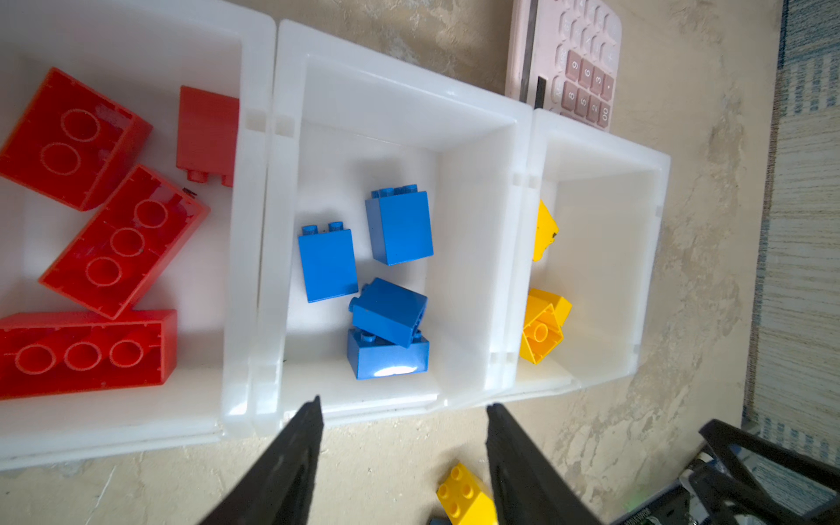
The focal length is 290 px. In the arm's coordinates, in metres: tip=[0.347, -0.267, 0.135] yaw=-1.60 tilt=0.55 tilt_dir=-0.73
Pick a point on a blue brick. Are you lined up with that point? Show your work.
Blue brick: at (389, 309)
Where the gripper would land: (338, 324)
Offset right in the picture ≈ 0.025 m
Offset up in the picture ≈ 0.016 m
Picture right, in the arm's axes = (cos(yaw), sin(yaw)) = (cos(-1.60), sin(-1.60)) = (-0.029, -1.000)
Picture up, in the arm's axes = (-sin(yaw), cos(yaw)) = (1.000, -0.029)
Move = offset right × picture right + offset up × picture up = 0.025 × (-0.029, -1.000) + 0.016 × (1.000, -0.029) = (0.015, -0.025) m
Goal = tip + move = (0.347, -0.267) + (0.015, -0.025) = (0.362, -0.292) m
Distance to move = √(0.015² + (-0.025)²) = 0.029 m
Lined up (within 0.02 m)? 0.029 ≥ 0.02, so no
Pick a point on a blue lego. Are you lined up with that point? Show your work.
Blue lego: at (328, 259)
Where the gripper would land: (338, 324)
Offset right in the picture ≈ -0.008 m
Offset up in the picture ≈ 0.044 m
Picture right, in the arm's axes = (cos(yaw), sin(yaw)) = (cos(-1.60), sin(-1.60)) = (-0.029, -1.000)
Picture up, in the arm's axes = (-sin(yaw), cos(yaw)) = (1.000, -0.029)
Move = offset right × picture right + offset up × picture up = -0.008 × (-0.029, -1.000) + 0.044 × (1.000, -0.029) = (0.044, 0.007) m
Goal = tip + move = (0.347, -0.267) + (0.044, 0.007) = (0.391, -0.260) m
Distance to move = √(0.044² + 0.007²) = 0.045 m
Lined up (within 0.02 m)? 0.045 ≥ 0.02, so no
